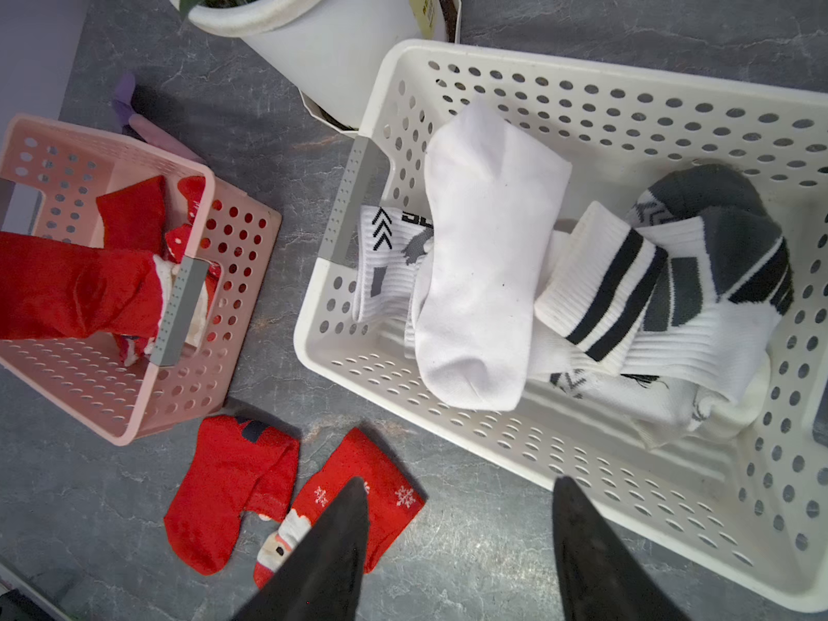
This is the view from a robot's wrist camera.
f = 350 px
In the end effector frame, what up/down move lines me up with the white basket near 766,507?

Down by 8.3 centimeters.

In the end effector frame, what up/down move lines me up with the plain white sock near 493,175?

Up by 5.8 centimeters.

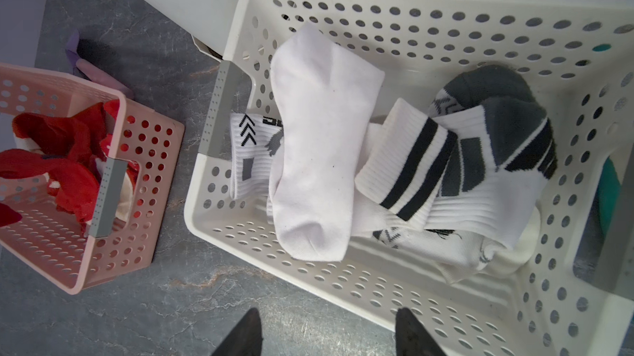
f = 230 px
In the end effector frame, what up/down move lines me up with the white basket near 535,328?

Down by 6.6 centimeters.

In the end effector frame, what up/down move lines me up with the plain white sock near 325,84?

Up by 7.5 centimeters.

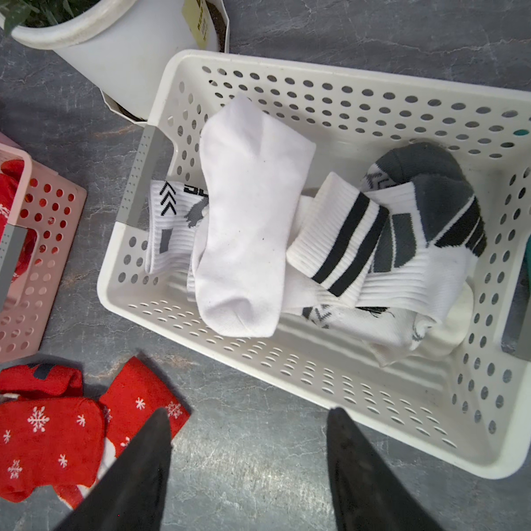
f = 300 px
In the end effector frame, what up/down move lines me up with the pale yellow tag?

Up by 14.6 centimeters.

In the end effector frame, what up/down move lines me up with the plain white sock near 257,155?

Up by 5.1 centimeters.

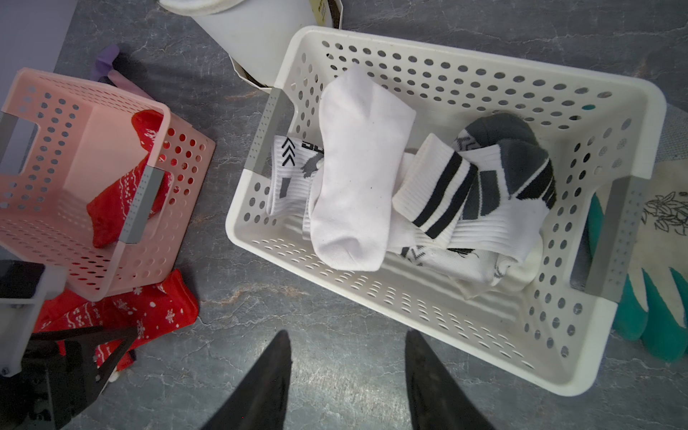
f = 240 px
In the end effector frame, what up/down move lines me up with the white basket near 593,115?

Up by 6.4 centimeters.

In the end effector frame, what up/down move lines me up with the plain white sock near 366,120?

Up by 5.7 centimeters.

